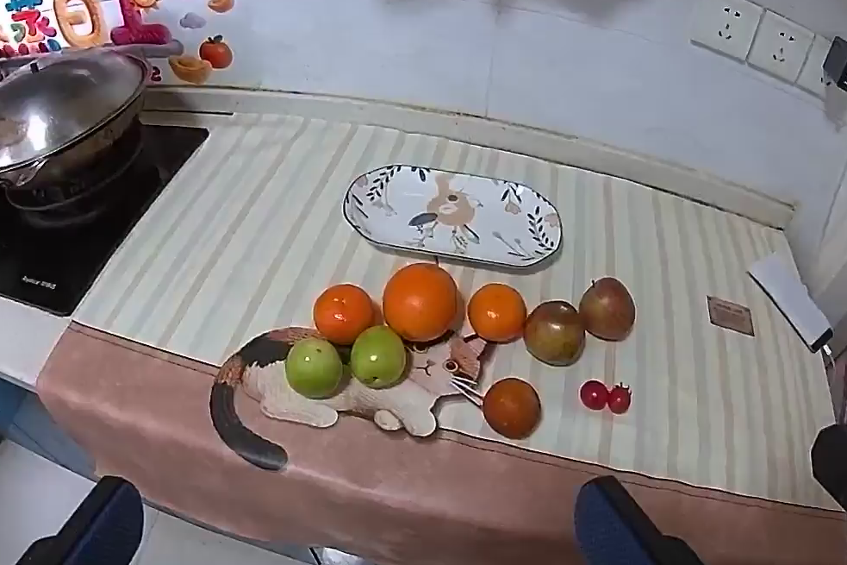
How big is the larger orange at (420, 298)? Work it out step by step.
Real size ≈ 8.2 cm
Edge pixels: (420, 262), (420, 342)
Apparent size = 342 - 262 = 80 px
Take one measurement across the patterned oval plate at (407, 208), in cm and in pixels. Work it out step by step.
Real size ≈ 28.3 cm
Edge pixels: (345, 197), (561, 233)
Apparent size = √((561 - 345)² + (233 - 197)²) = 219 px
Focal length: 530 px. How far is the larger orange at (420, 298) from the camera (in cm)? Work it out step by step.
Depth = focal length · real size / apparent size = 530 · 8.2 / 80 = 54.3 cm
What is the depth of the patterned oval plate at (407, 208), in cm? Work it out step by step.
Depth = focal length · real size / apparent size = 530 · 28.3 / 219 = 68.5 cm
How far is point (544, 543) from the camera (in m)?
0.448
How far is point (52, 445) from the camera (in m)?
1.122
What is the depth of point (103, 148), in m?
0.635
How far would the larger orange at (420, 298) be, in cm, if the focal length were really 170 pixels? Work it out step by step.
Depth = focal length · real size / apparent size = 170 · 8.2 / 80 = 17.4 cm
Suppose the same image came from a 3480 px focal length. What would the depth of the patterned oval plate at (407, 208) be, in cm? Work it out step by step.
Depth = focal length · real size / apparent size = 3480 · 28.3 / 219 = 449.7 cm
